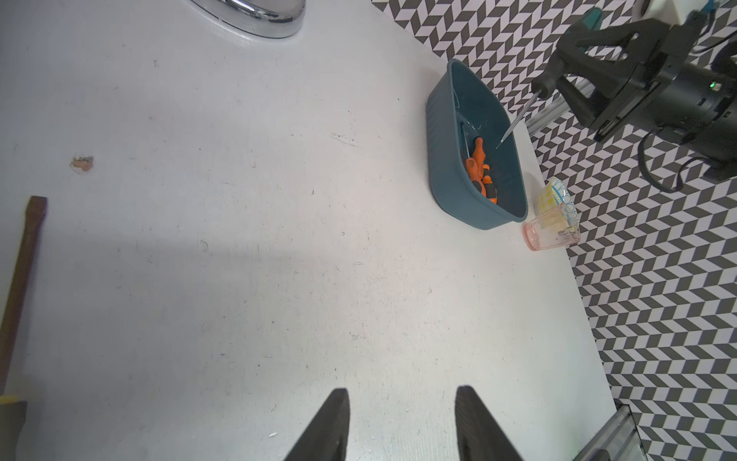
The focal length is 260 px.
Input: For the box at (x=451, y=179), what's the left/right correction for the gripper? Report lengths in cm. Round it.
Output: My estimate is 9 cm to the right.
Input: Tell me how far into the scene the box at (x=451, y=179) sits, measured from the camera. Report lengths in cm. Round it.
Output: It's roughly 33 cm from the lens.
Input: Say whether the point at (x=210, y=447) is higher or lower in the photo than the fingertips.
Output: In the photo, the point at (x=210, y=447) appears lower than the fingertips.
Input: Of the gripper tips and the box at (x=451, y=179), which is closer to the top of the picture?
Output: The box at (x=451, y=179) is nearer the top of the picture than the gripper tips.
